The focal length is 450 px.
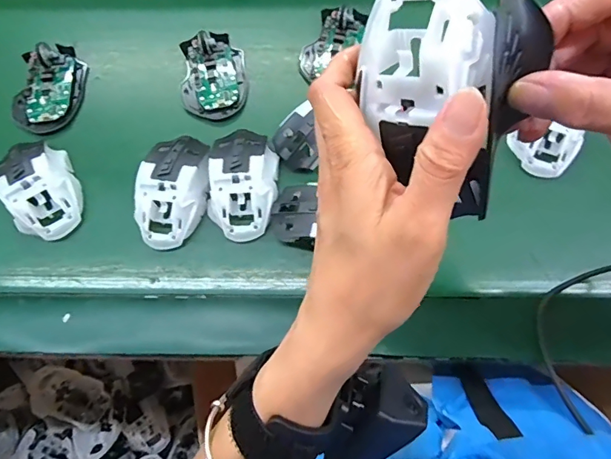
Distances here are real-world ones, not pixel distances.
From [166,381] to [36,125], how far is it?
1.561 feet

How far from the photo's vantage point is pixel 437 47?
0.167 m

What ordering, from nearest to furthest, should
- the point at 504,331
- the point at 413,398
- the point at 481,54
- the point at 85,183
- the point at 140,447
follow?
1. the point at 481,54
2. the point at 413,398
3. the point at 504,331
4. the point at 85,183
5. the point at 140,447

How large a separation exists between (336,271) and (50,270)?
1.196ft

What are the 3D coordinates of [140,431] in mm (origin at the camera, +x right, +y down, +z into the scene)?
(-257, 314, 738)

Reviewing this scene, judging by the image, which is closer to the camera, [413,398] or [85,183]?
[413,398]

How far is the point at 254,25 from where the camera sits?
0.540 metres

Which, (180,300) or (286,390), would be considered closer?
(286,390)

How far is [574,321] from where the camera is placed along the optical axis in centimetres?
39.0

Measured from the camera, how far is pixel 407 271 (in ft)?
0.558

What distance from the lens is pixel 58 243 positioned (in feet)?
1.496

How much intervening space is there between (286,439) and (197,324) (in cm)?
22.6

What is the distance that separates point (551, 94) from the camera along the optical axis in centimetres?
16.9

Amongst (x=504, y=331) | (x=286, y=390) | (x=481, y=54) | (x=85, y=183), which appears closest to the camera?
(x=481, y=54)

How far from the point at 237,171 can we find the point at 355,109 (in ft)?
0.796

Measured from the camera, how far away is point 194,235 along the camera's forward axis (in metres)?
0.443

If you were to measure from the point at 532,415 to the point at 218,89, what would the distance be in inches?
17.33

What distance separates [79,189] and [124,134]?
0.080 metres

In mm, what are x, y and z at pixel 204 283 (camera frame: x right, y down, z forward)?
(-94, 49, 429)

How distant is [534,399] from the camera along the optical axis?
400 mm

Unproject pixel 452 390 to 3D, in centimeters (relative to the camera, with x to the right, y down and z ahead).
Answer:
(13.3, 14.4, 40.8)

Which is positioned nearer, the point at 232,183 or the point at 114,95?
the point at 232,183

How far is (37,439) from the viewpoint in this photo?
72.5 centimetres
